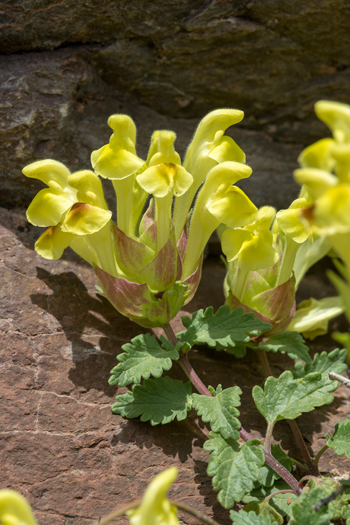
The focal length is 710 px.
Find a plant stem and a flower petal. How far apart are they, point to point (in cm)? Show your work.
Plant stem: at (241, 430), depth ~ 14.0 cm
Flower petal: at (50, 195), depth ~ 14.9 cm
Difference across the image ~ 6.2 cm
Depth difference = 14.9 - 14.0 = 0.9 cm
Total distance = sqrt(difference across the image**2 + depth difference**2) = sqrt(6.2**2 + 0.9**2) = 6.3 cm
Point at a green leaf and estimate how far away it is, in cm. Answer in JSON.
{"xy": [221, 327], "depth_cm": 14.8}
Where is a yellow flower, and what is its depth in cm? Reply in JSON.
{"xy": [66, 208], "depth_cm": 14.8}
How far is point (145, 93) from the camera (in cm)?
19.3
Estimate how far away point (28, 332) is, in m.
0.153
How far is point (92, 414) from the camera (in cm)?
14.6
